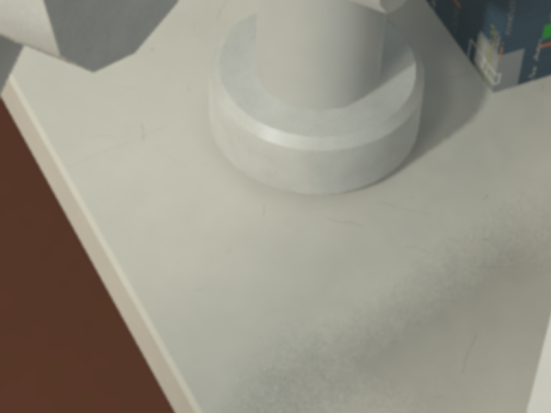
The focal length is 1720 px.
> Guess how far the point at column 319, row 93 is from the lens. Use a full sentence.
The z-distance from the camera to the point at column 319, row 93 is 0.719 m.
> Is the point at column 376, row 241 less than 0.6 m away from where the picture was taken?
no
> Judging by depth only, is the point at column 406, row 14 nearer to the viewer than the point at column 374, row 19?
no
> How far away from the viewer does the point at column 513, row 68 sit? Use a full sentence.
The estimated depth of the point at column 513, row 68 from the camera is 0.779 m.
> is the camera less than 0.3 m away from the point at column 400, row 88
no
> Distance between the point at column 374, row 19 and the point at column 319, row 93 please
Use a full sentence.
The direct distance between the point at column 374, row 19 and the point at column 319, row 93 works out to 0.041 m.
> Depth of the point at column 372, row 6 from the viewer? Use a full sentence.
Along the camera's viewing axis, the point at column 372, row 6 is 0.668 m out.
